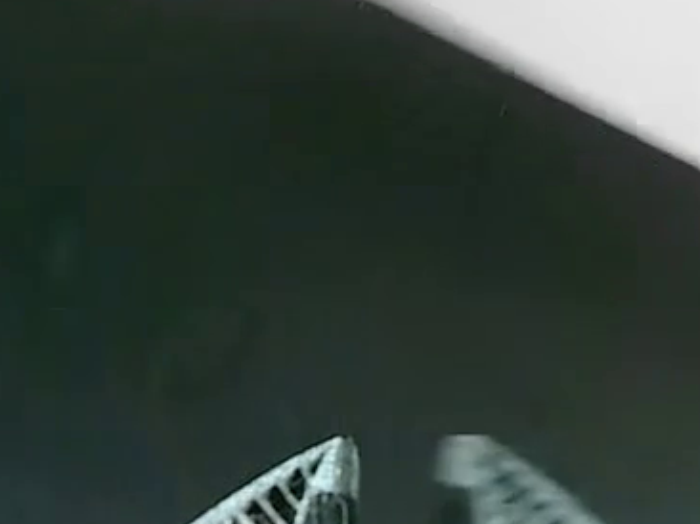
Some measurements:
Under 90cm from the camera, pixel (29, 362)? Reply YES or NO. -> YES
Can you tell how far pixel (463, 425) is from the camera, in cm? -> 40cm
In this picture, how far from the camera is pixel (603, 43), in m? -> 0.50m
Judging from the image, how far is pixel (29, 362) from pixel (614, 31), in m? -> 0.36m
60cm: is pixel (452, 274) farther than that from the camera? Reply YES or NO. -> NO
